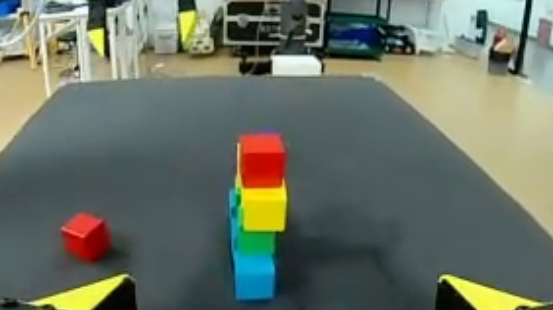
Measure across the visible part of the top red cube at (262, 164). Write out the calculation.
Real span ≈ 3.7 cm
Edge pixels: (262, 136), (262, 187)
Apparent span = 187 − 136 = 51 px
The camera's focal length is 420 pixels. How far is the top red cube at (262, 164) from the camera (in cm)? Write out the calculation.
Depth = focal length × real span / apparent span = 420 × 3.7 / 51 = 30.5 cm
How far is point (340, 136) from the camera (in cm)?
61.3
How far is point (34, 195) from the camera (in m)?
0.410
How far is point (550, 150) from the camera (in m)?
2.427
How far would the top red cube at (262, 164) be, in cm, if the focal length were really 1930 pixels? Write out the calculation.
Depth = focal length × real span / apparent span = 1930 × 3.7 / 51 = 140.0 cm
